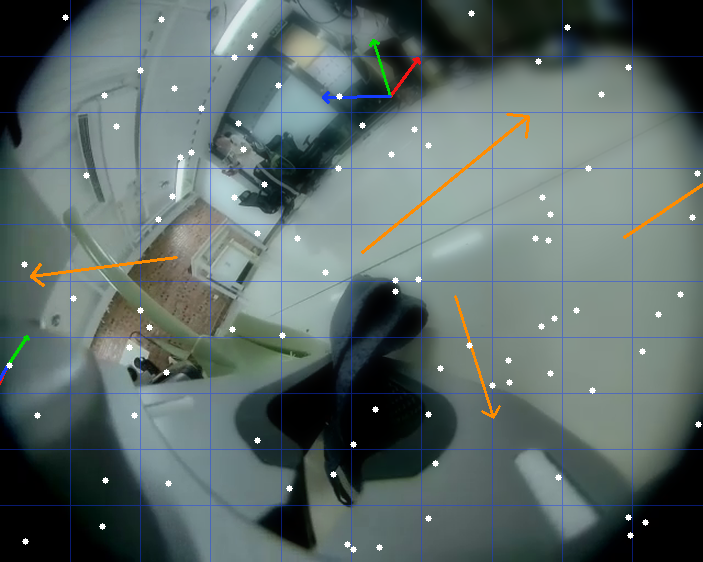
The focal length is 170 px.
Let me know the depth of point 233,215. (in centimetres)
385 cm.
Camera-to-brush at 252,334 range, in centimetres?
13 cm.
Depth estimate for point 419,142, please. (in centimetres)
33 cm.
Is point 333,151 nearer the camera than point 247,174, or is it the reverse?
Point 333,151.
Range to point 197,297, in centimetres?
287 cm.
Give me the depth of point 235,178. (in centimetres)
307 cm.
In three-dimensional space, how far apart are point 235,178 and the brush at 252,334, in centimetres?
456 cm.
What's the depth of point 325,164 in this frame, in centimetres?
284 cm.
